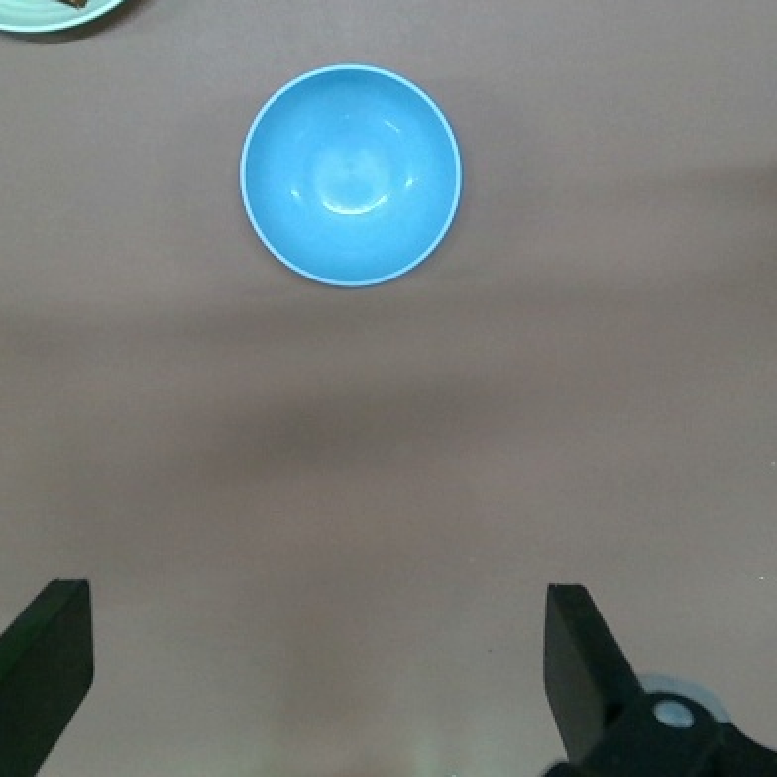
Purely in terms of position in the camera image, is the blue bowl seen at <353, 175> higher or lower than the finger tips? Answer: higher
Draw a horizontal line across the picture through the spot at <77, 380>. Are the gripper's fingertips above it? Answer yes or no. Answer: no
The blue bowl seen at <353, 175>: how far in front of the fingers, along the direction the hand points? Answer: roughly 0.351 meters
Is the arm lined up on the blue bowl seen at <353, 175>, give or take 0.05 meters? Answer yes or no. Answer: no
